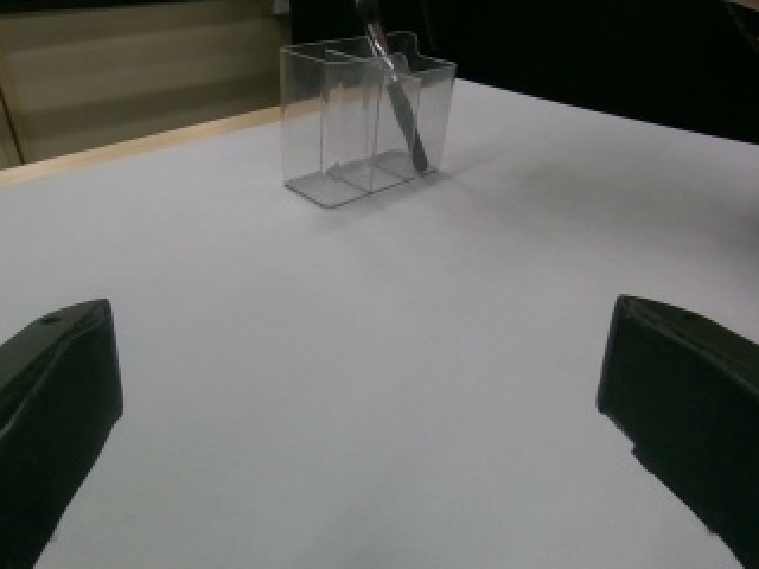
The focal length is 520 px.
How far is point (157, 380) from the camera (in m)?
0.23
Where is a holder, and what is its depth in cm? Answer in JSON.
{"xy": [366, 103], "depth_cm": 34.3}
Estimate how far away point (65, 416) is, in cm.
7.3
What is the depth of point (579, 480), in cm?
19.3
